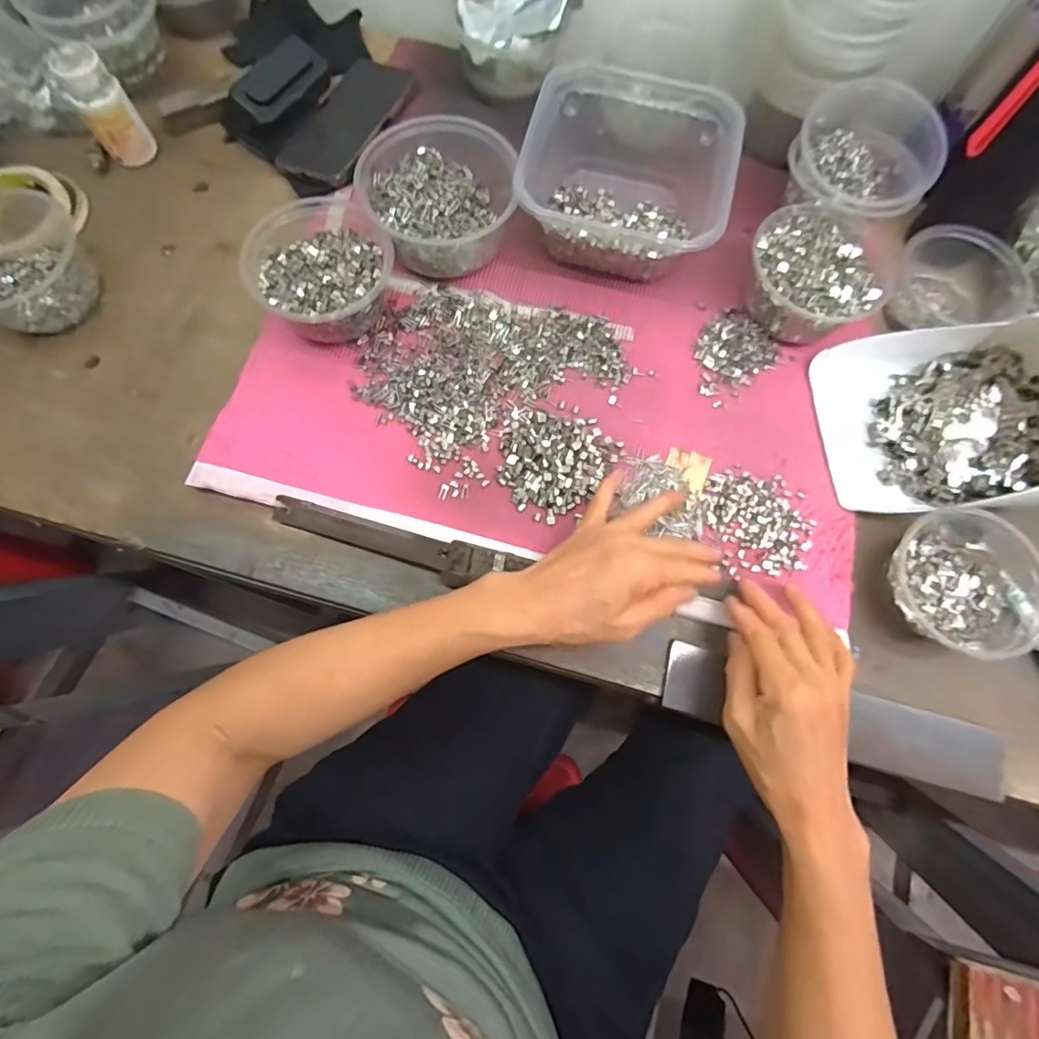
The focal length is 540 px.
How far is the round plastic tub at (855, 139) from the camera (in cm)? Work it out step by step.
Opposite edges: (788, 147), (947, 147)
True span: about 13.6 cm
Span in the image = 947 - 788 = 159 px
Distance = focal length * true span / span in the image = 540 * 13.6 / 159 = 46.2 cm
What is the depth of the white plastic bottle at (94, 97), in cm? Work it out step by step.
Opposite edges: (56, 45), (147, 164)
True span: about 13.9 cm
Span in the image = sqrt((147 - 56)^2 + (164 - 45)^2) = 150 px
Distance = focal length * true span / span in the image = 540 * 13.9 / 150 = 50.0 cm
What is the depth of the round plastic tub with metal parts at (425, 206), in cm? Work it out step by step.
Opposite edges: (438, 114), (437, 279)
True span: about 14.5 cm
Span in the image = sqrt((438 - 437)^2 + (279 - 114)^2) = 165 px
Distance = focal length * true span / span in the image = 540 * 14.5 / 165 = 47.5 cm
